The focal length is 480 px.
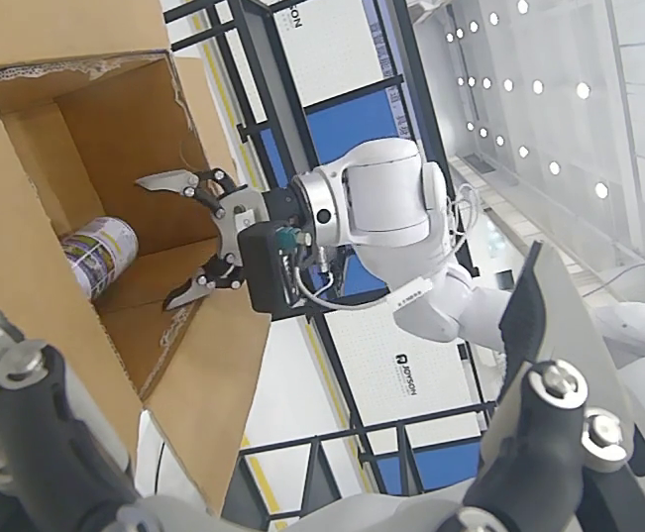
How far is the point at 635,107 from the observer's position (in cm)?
461.3

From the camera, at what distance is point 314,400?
3.42m

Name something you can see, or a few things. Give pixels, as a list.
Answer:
- can (99, 252)

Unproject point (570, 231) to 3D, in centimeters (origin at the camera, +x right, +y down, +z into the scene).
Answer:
(300.0, -42.1, 580.4)

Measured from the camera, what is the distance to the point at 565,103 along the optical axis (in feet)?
17.79

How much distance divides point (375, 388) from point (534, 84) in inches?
170.13

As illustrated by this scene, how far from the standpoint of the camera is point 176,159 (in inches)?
21.74

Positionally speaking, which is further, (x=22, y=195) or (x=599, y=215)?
(x=599, y=215)

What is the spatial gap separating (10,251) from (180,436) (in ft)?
0.66

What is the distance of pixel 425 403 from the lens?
382.5 cm

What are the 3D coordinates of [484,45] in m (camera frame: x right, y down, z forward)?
(2.094, -2.832, 5.924)

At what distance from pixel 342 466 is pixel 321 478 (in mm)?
1833

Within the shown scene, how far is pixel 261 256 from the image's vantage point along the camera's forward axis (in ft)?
1.15

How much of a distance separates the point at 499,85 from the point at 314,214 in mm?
6527

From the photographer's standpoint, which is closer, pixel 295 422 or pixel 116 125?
pixel 116 125

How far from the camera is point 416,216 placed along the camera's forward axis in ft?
1.48

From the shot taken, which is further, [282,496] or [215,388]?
[282,496]

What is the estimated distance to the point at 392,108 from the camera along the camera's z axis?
10.239 ft
